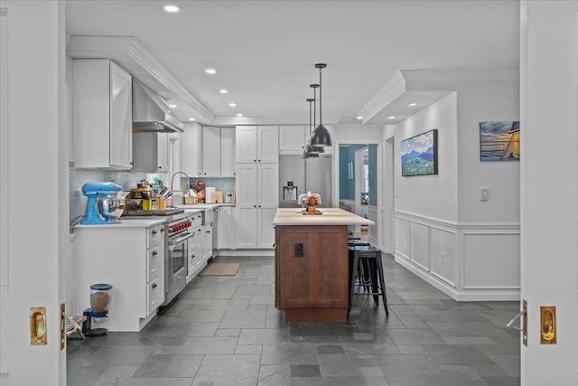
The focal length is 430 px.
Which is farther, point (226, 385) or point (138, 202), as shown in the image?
point (138, 202)

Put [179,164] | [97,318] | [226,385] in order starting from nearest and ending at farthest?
1. [226,385]
2. [97,318]
3. [179,164]

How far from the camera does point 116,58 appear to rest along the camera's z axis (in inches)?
152

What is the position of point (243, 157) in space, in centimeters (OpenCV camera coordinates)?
(-82, -64, 785)

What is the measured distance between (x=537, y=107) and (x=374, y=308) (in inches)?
151

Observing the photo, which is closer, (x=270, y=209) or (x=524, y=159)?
(x=524, y=159)

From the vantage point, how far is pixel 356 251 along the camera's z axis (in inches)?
168

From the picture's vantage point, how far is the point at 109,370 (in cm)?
294

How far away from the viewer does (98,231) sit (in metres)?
3.71

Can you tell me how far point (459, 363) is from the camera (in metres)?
3.04

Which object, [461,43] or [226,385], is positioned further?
[461,43]

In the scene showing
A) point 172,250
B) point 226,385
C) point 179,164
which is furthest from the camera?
point 179,164

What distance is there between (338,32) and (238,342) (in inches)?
105

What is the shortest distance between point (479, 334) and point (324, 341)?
4.38 feet

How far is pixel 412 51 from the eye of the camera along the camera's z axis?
4082 millimetres

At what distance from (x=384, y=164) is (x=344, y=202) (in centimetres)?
474

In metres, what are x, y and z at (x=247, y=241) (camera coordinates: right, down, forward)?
(-0.74, 0.88, 7.83)

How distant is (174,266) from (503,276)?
3.62 metres

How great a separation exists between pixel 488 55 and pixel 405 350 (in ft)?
9.44

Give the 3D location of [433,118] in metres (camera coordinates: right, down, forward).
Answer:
(1.86, -0.95, 5.56)

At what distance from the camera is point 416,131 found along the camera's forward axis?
6.27 meters

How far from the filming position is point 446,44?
3879 millimetres

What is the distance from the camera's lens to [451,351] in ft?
10.8
